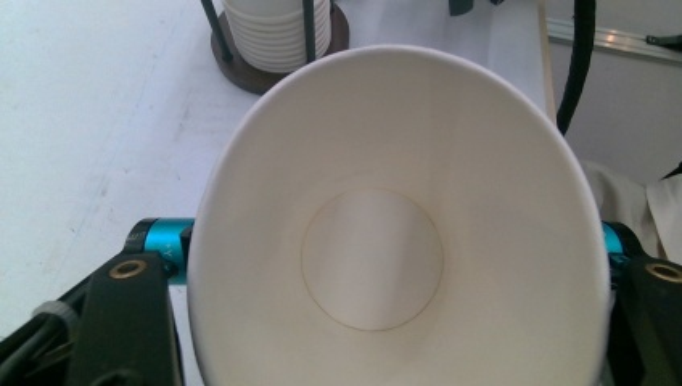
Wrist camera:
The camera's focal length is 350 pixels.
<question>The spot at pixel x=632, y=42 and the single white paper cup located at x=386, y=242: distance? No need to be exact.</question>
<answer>Around 135 centimeters.</answer>
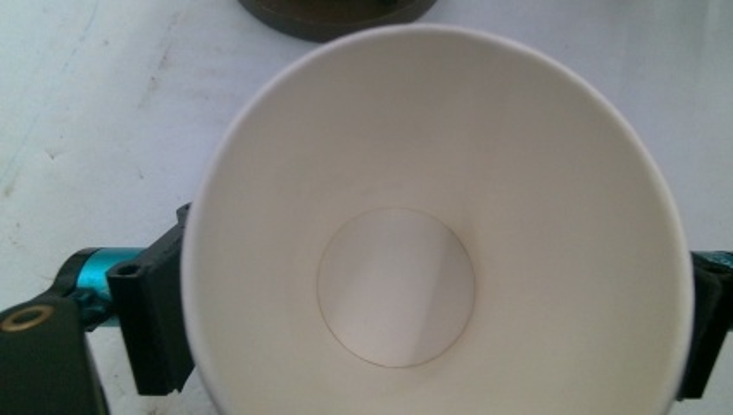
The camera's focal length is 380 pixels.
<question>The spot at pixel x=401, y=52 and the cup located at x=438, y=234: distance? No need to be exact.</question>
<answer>Around 8 centimeters.</answer>
